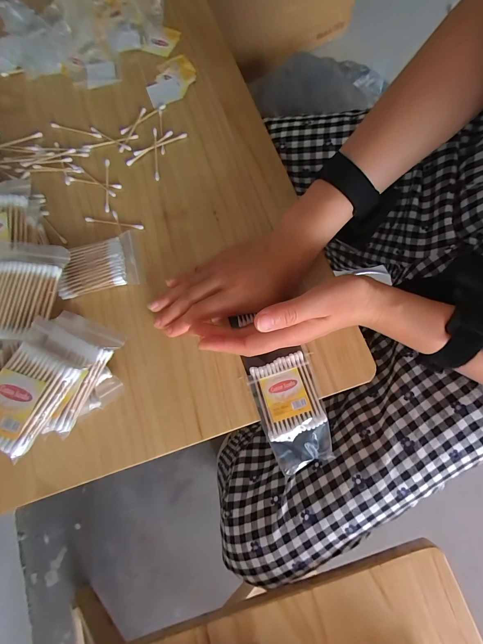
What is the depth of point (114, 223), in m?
0.328
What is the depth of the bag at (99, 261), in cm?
31.0
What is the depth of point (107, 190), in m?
0.338
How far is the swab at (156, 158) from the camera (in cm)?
35.2
